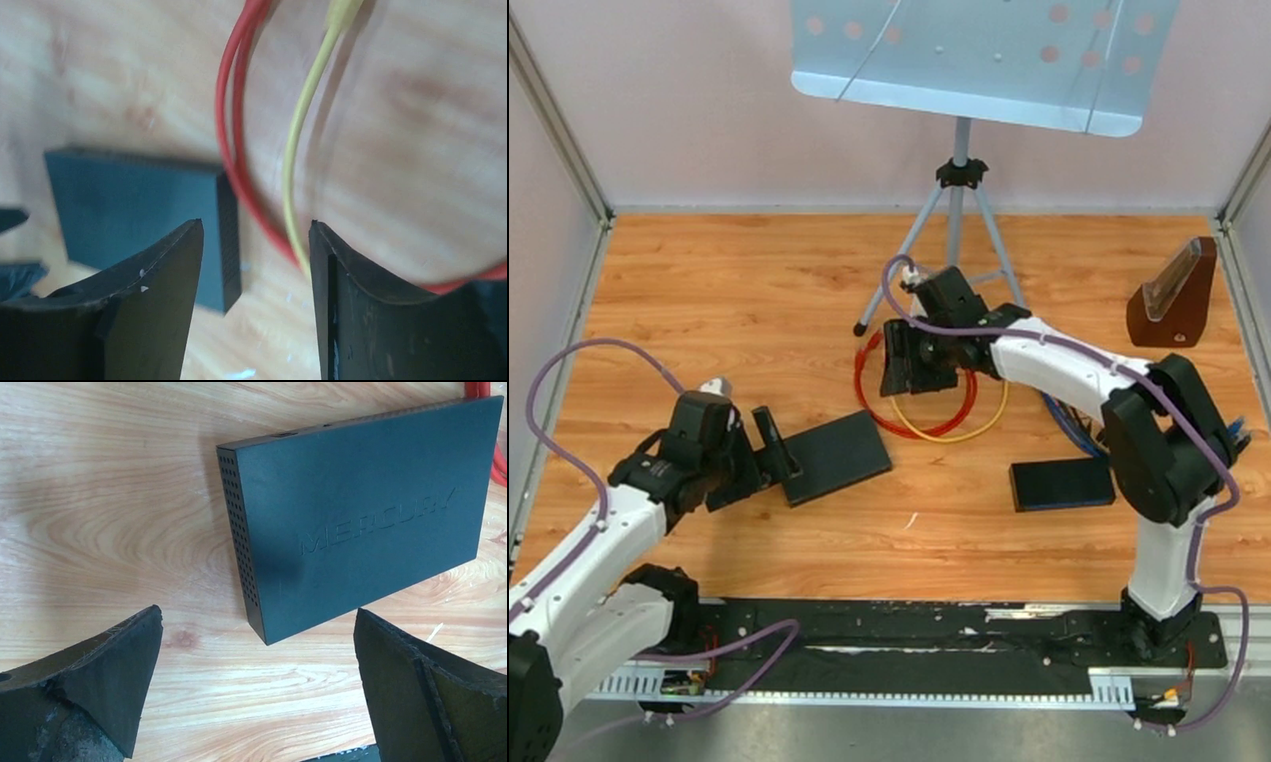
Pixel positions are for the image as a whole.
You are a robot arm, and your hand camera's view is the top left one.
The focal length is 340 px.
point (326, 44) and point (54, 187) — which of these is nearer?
point (326, 44)

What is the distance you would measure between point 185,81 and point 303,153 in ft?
0.289

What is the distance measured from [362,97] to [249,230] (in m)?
0.112

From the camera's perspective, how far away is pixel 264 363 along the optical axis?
0.264m

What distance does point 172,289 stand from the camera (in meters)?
0.102

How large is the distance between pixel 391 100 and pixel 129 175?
6.59 inches

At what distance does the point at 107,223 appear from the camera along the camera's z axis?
0.255m

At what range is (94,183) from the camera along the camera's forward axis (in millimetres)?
248

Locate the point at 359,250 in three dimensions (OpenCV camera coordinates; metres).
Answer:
(0.063, 0.036, 0.198)

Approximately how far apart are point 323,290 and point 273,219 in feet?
0.383

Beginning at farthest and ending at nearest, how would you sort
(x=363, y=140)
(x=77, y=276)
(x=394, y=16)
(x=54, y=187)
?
(x=77, y=276)
(x=54, y=187)
(x=363, y=140)
(x=394, y=16)

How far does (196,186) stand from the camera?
206 mm

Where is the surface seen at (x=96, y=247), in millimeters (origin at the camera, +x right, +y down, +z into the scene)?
(-123, 45, 270)

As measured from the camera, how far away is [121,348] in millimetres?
68

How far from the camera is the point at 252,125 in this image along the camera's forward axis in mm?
203

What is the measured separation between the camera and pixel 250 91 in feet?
0.644

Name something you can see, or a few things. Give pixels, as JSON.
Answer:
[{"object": "yellow cable", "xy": [289, 158]}, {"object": "red cable", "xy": [237, 158]}]

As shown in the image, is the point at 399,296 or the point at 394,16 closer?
the point at 399,296
